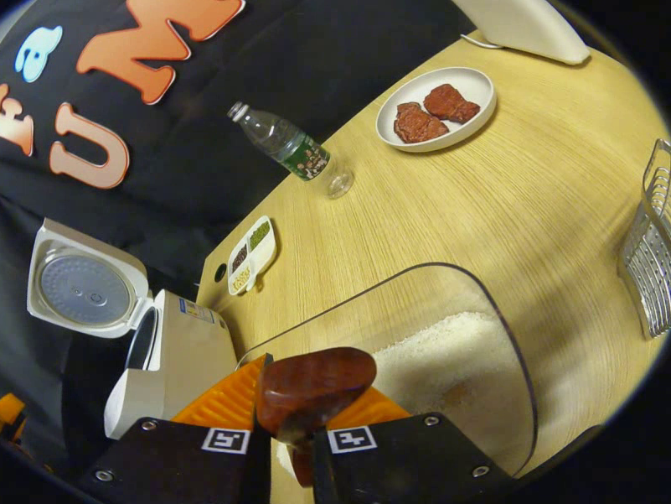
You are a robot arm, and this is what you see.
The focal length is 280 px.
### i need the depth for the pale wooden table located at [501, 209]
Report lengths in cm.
21.9 cm

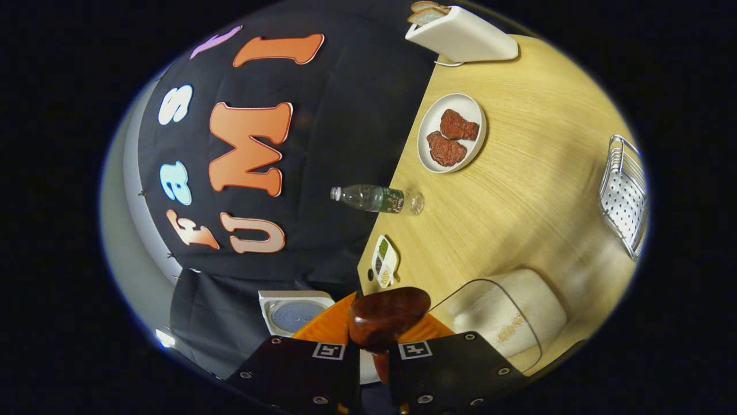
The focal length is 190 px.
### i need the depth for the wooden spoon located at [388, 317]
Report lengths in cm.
7.5 cm

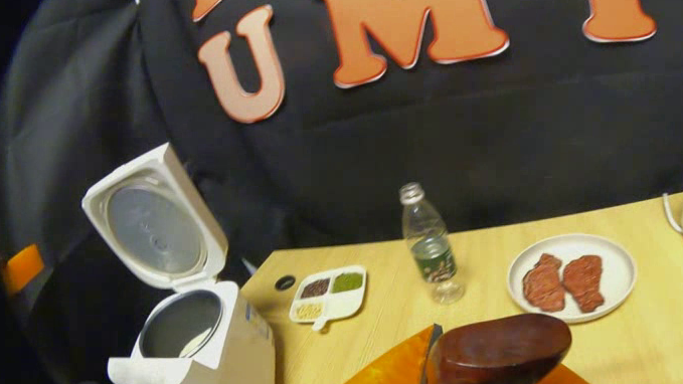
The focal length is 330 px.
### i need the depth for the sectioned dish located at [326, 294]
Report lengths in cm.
63.3 cm

